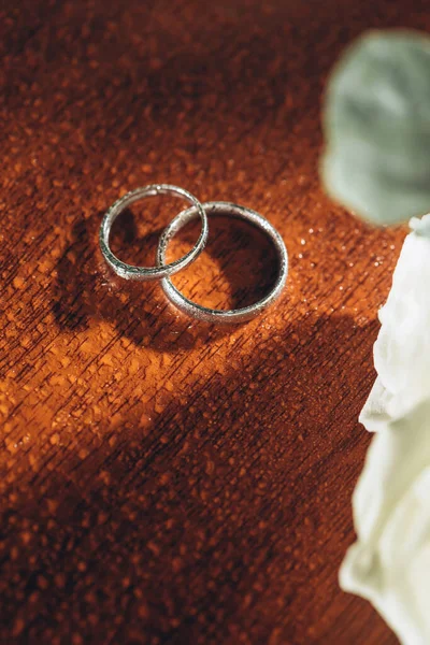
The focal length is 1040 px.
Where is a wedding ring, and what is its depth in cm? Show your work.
Position in the image: (221, 313)
Opposite edges: (220, 201), (225, 323)
Apparent size = sqrt((225 - 220)^2 + (323 - 201)^2) = 122 px
True size ≈ 2.0 cm
Distance from the camera = focal length * true size / apparent size = 1040 * 2.0 / 122 = 17.0 cm
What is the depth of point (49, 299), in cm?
17.2
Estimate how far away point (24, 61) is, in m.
0.195
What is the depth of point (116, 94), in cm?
19.3
